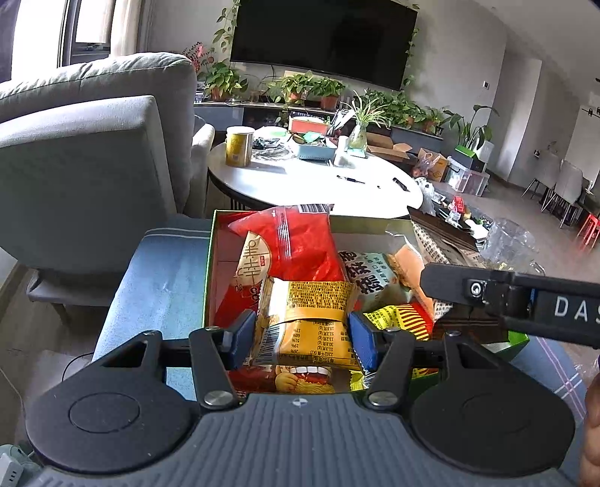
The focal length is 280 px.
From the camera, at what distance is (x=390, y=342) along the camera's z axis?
9.8cm

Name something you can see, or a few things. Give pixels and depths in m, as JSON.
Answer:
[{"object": "yellow packet", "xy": [308, 322], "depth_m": 0.139}]

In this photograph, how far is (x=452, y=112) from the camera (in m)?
2.554

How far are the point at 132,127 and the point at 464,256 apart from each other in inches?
14.52

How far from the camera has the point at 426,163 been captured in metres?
2.418

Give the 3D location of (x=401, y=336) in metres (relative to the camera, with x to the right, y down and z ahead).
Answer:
(0.037, 0.031, 0.095)

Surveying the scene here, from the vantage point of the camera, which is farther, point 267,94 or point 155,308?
point 267,94

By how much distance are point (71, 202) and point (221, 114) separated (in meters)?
1.914

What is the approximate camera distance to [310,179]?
2.743ft

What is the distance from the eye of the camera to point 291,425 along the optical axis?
0.050 metres

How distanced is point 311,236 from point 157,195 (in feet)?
1.002

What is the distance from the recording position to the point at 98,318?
0.735 m

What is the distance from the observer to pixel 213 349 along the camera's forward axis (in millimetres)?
85

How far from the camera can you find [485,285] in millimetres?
89

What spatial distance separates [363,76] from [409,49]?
0.596 metres

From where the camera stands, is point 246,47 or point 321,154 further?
point 246,47

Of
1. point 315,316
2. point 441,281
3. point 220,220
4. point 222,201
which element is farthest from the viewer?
point 222,201

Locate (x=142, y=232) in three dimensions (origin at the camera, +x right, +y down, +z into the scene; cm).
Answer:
(-30.5, -3.5, 48.4)
